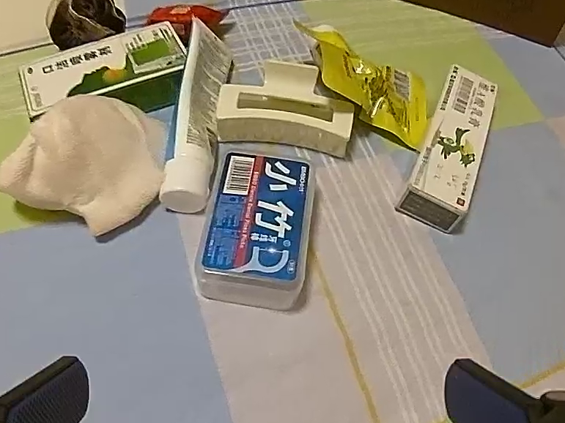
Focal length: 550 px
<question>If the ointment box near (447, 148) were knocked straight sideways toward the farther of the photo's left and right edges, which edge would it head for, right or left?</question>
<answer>left</answer>
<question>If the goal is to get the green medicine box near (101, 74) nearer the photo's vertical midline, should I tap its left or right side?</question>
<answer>left</answer>
